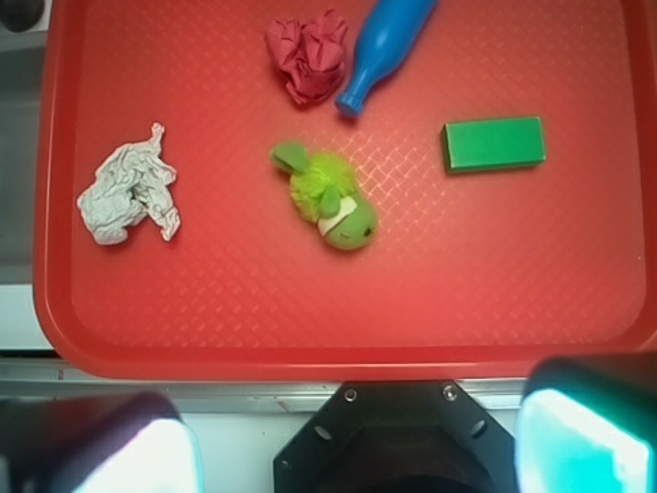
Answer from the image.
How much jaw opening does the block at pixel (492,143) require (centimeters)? The block at pixel (492,143): about 3.2 centimetres.
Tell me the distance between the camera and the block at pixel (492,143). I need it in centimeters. The depth is 27.9 centimetres.
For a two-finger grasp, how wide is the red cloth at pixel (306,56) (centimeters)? I'd estimate 4.3 centimetres.
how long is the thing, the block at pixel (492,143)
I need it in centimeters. 6.1 centimetres.
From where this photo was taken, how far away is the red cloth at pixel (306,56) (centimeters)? Somewhere near 26.3 centimetres.
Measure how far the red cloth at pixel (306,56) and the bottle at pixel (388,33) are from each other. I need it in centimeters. About 5.3 centimetres apart.
